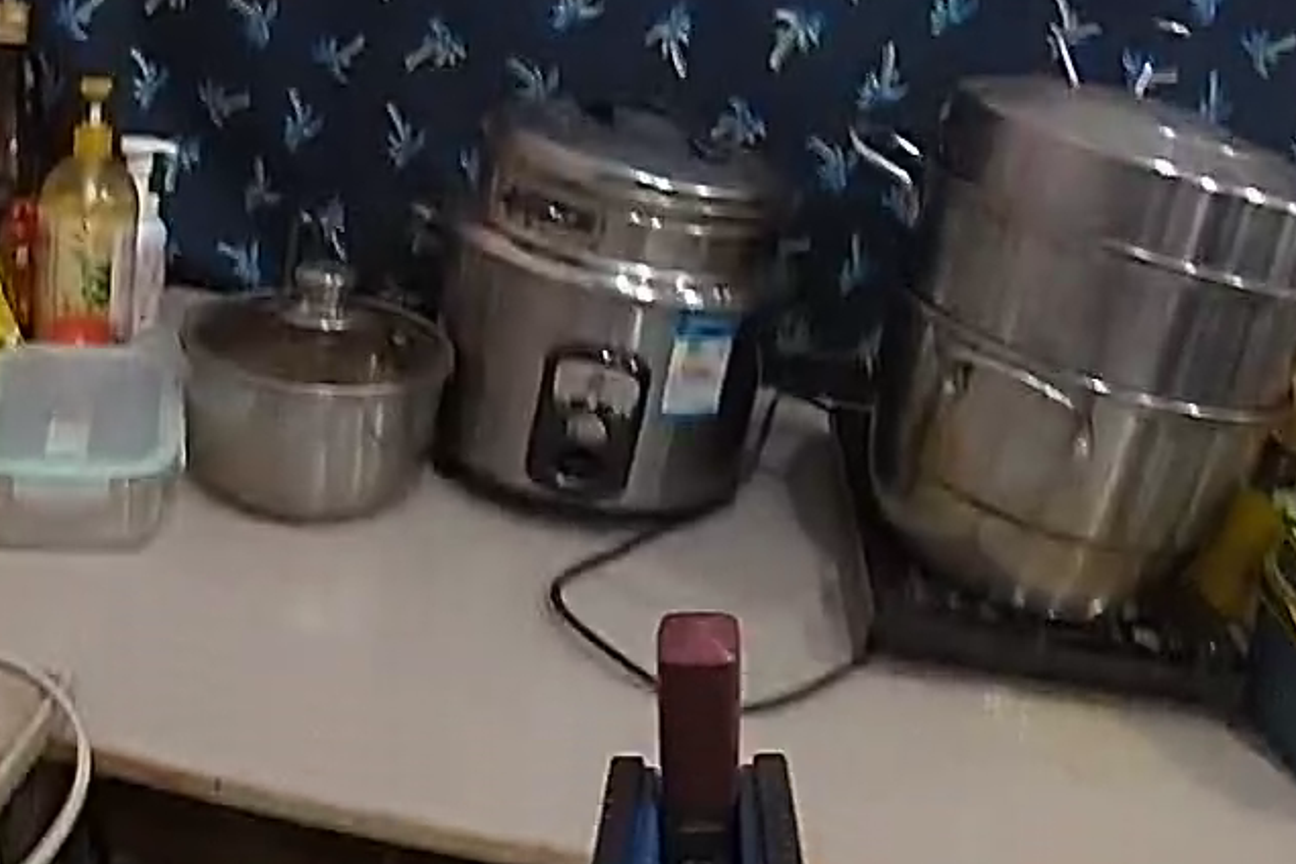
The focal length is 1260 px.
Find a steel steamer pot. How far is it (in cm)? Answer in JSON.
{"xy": [1119, 278], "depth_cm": 70.7}
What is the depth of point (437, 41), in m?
1.020
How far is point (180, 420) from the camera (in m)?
0.762
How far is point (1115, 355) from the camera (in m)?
0.723
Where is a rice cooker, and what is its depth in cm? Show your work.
Pixel: (610, 249)
Opposite edges: (445, 291), (763, 328)
Apparent size = √((763 - 445)² + (328 - 291)²) = 320 px
True size ≈ 22.1 cm
Distance from the camera = focal length × true size / apparent size = 1260 × 22.1 / 320 = 87.0 cm
